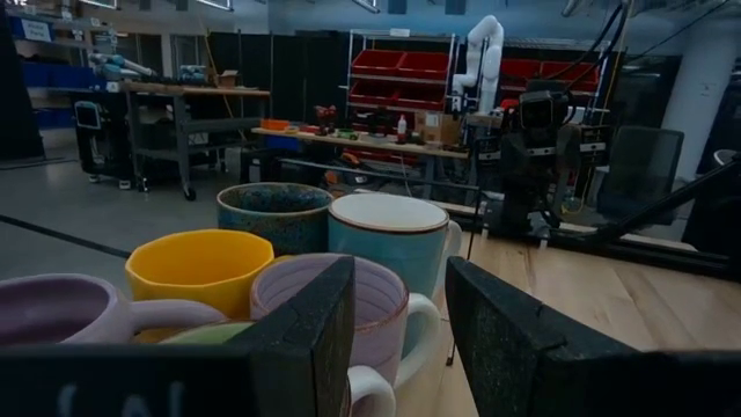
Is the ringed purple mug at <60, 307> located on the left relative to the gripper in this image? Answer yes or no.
yes
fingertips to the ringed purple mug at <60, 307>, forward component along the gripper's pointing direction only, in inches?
about 2.4 in
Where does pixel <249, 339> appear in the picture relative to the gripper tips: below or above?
below
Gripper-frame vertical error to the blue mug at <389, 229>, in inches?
down: 1.9 in
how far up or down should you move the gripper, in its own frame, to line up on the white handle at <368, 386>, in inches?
down: 2.9 in
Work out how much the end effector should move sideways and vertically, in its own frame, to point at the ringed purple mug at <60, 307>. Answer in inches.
left: 6.6 in, then down: 2.1 in
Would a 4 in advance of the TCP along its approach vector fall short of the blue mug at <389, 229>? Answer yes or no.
yes
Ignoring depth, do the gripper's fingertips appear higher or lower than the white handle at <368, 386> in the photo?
higher
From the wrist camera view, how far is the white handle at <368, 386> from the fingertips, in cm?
about 8.3 cm
